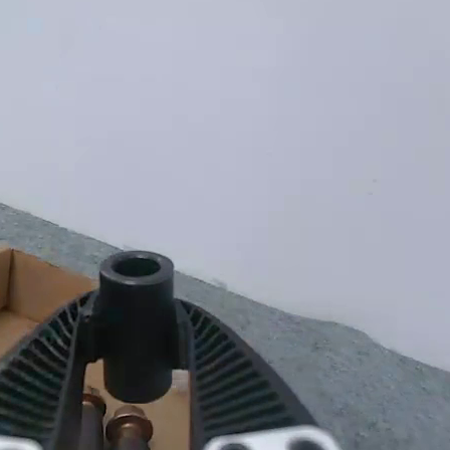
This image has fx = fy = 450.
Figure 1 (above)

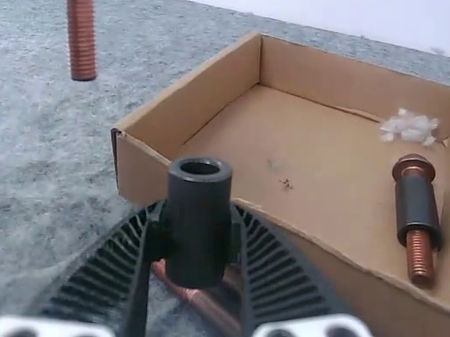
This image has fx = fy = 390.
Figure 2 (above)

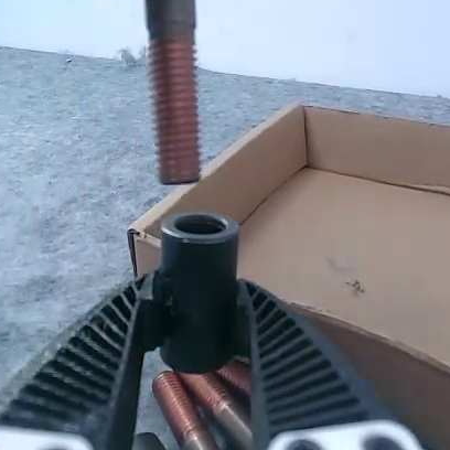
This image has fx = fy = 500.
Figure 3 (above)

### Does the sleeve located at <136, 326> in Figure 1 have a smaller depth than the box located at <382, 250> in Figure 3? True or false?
True.

